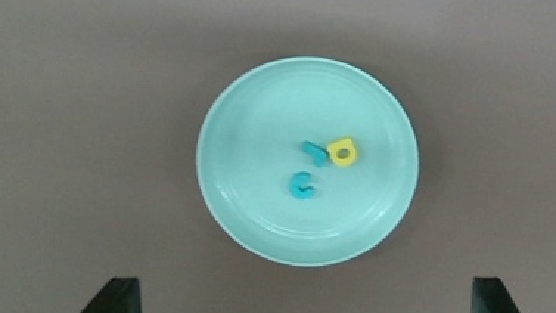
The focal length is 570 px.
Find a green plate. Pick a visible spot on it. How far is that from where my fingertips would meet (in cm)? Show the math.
Where the fingertips would meet: pixel (307, 290), depth ≈ 16.4 cm
Green plate: pixel (285, 104), depth ≈ 51.9 cm
Forward = object depth - fingertip depth = 51.9 - 16.4 = 35.5 cm
Right of the fingertips ≈ -4.3 cm
Down from the fingertips ≈ -3.5 cm
Straight-line distance = sqrt(forward^2 + right^2 + down^2) = sqrt(35.5^2 + (-4.3)^2 + (-3.5)^2) = 35.9 cm
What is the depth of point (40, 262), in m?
0.552
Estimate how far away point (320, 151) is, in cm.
52.4
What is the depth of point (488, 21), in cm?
51.4
